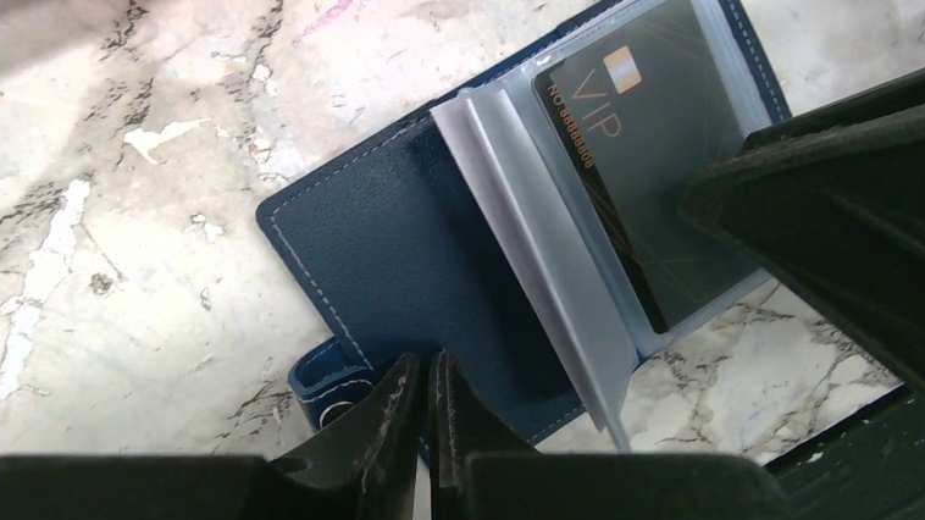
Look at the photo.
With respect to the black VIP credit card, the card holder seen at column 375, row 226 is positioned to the left in the frame.
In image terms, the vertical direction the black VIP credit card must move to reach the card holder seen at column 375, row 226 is down.
